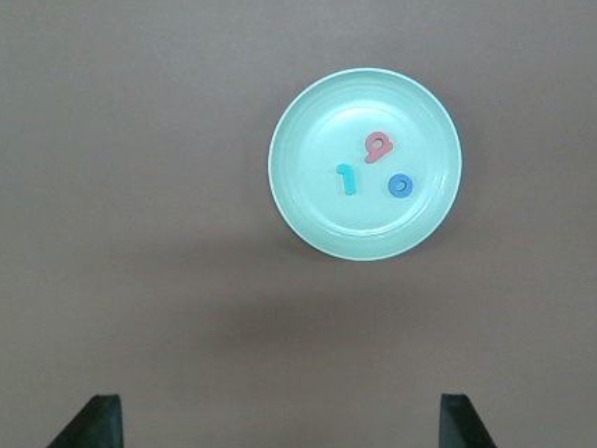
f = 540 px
What is the true 3D distance from pixel <0, 106> to pixel <356, 275>? [cm] No need to be exact. Number only. Answer: 42
Give the depth of pixel <463, 273> relative to the camera. [cm] No need to be exact. Number only. Answer: 59
How far is pixel <463, 273> to pixel <202, 2>? [cm] No need to be exact. Number only. Answer: 40
How far is pixel <388, 230> from me, looking through this camera? [cm] No need to be exact. Number only. Answer: 57
What's the distance from my viewpoint to pixel <189, 4>? [cm] No need to be exact. Number only. Answer: 54
Pixel <388, 230> to pixel <189, 4>, how far? [cm] No need to be exact. Number only. Answer: 31
